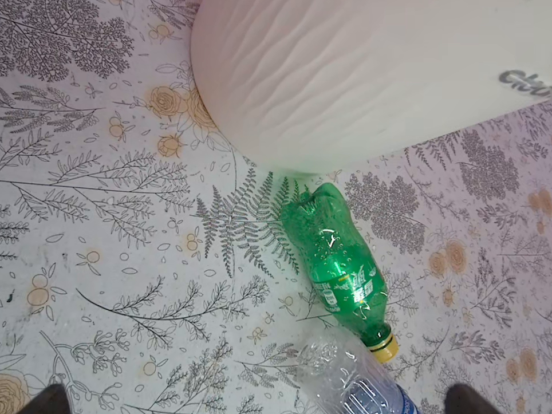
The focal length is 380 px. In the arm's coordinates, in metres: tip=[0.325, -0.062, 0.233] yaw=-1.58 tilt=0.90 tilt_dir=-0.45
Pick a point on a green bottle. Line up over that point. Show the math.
Green bottle: at (340, 264)
Spot straight below the gripper: (112, 354)
Gap right in the image ≈ 0.172 m
Gap up in the image ≈ 0.064 m
Image right, in the arm's axes = (cos(yaw), sin(yaw)) = (cos(-1.58), sin(-1.58)) = (-0.009, -1.000)
Image up, in the arm's axes = (-sin(yaw), cos(yaw)) = (1.000, -0.009)
Move = gap right × image right + gap up × image up = 0.172 × (-0.009, -1.000) + 0.064 × (1.000, -0.009) = (0.062, -0.173) m
Goal = tip + move = (0.325, -0.062) + (0.062, -0.173) = (0.387, -0.235) m
Distance to move = √(0.062² + (-0.173)²) = 0.184 m
Lined up before moving (within 0.02 m)? 0.184 ≥ 0.02, so no
